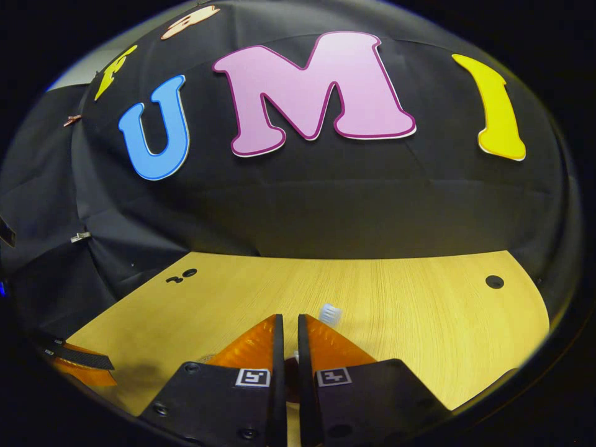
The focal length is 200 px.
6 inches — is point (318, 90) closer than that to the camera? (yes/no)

No

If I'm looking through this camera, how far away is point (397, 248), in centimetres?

41.7 centimetres

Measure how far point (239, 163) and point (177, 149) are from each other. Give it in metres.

0.177 metres

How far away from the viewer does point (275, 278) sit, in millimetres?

462 millimetres

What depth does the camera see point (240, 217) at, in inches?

19.1 inches

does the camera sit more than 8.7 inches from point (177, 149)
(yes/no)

Yes

